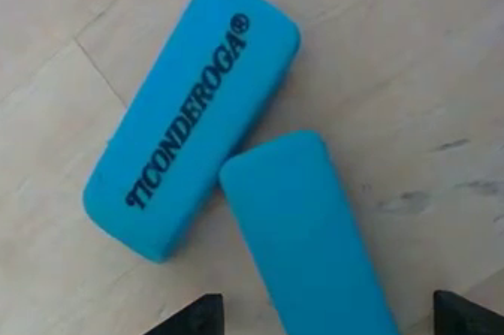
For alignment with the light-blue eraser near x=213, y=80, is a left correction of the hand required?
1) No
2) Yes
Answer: 2
